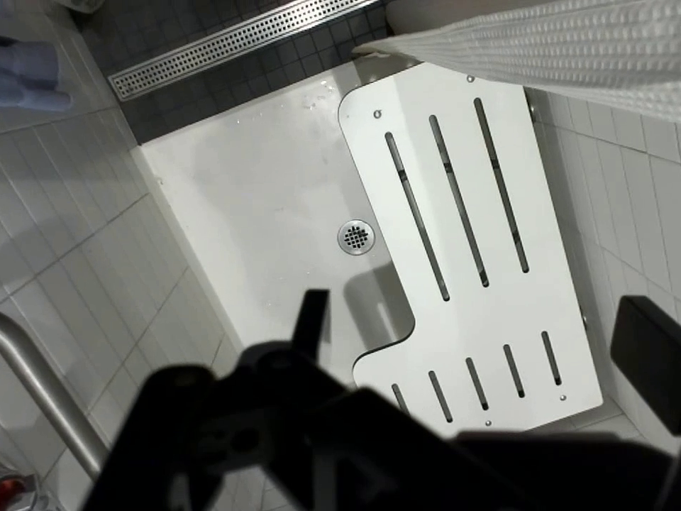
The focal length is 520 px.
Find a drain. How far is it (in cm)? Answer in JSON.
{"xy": [356, 238], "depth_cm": 156.6}
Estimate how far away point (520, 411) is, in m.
1.213
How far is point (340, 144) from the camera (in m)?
1.443
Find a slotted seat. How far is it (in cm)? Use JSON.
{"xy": [501, 298], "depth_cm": 108.9}
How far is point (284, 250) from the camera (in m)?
1.562
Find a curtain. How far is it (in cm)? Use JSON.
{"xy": [633, 57], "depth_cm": 29.4}
